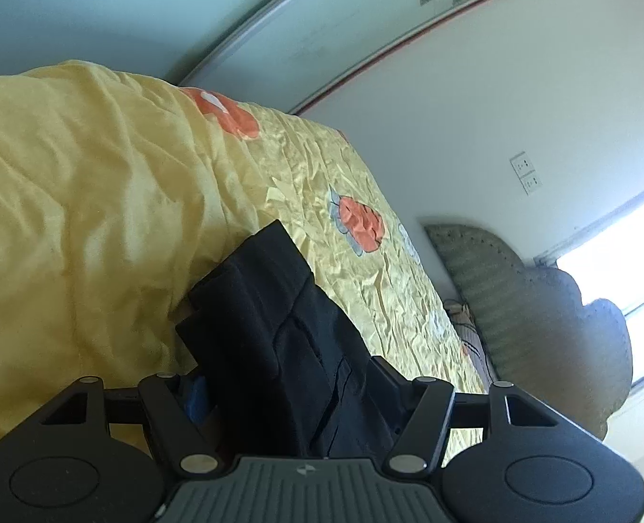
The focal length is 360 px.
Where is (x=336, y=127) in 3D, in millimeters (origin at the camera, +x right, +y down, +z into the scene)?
(69, -601, 1510)

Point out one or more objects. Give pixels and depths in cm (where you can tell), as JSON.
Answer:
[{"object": "wall socket", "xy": [523, 169], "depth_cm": 133.3}, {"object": "pants", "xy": [280, 340]}, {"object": "crinkled yellow bedspread", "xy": [337, 207], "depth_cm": 44.1}, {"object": "bright window", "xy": [632, 264]}, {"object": "headboard", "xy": [523, 302], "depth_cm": 143.7}, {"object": "softer yellow quilt", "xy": [62, 197], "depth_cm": 11.9}]

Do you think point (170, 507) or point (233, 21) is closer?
point (170, 507)

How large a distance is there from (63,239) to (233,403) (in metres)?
0.10

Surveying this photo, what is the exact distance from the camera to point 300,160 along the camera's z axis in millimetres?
390

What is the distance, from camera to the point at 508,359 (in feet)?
5.00

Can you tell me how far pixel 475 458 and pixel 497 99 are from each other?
160.2 centimetres

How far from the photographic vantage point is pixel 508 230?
1420mm

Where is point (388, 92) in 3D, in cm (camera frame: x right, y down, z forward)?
(29.6, -73.8, 140.4)

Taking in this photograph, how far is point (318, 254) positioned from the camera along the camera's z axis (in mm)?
332

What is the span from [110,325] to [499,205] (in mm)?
1569

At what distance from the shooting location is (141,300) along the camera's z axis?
13.8cm

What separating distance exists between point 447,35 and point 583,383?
1.82 meters

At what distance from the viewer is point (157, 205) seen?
172 mm

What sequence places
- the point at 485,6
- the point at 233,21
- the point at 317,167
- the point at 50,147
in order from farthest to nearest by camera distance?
the point at 485,6, the point at 233,21, the point at 317,167, the point at 50,147

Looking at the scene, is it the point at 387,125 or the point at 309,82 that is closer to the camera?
the point at 309,82

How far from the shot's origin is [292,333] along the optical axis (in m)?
0.17

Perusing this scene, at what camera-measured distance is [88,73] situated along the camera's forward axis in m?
0.16
